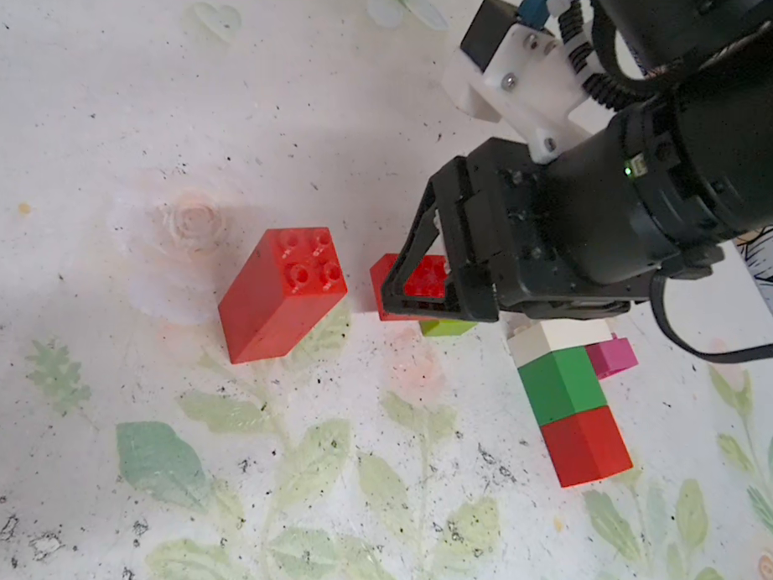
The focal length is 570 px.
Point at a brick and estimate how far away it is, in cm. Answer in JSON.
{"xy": [288, 285], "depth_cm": 23.9}
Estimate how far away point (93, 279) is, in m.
0.285
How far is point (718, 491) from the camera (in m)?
0.426
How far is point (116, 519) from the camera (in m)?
0.248
